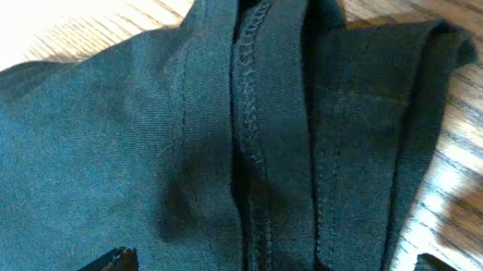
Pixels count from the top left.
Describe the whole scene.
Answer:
A dark, bluish-green piece of cloth fills most of the view, with thick folds and lines of stitching running down it. It rests on a surface with brown wood grain, brightly lit in places. Small dark shapes, probably the gripper's tips, show at the bottom edge.
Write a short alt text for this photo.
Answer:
Dark blue-green fabric with stitched seams lies folded on a wood-grain surface.
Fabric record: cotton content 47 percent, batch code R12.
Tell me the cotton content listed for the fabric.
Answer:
The fabric's listed cotton content is 47 percent.
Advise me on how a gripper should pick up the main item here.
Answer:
Pinch a raised fold of the fabric gently and lift slowly so that it doesn't come unfolded.
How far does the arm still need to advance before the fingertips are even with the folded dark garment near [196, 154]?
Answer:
The forward distance from the fingertips along the tool axis to the folded dark garment near [196, 154] is 2.7 centimeters.
